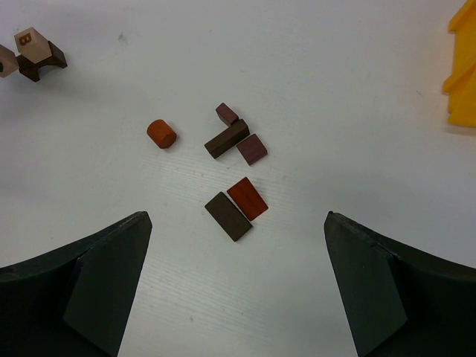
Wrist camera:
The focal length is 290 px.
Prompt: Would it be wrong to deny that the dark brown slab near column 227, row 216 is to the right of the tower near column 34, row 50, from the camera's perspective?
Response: yes

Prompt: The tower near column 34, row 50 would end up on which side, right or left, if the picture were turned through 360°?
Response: left

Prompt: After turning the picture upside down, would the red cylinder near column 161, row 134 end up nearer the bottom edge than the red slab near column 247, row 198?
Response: yes

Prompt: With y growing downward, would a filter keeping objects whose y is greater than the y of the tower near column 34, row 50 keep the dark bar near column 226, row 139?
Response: yes

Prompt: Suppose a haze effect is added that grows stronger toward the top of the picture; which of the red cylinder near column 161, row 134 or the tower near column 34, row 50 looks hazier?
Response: the tower

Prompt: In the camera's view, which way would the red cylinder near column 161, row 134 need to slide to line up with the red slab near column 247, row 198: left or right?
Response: right

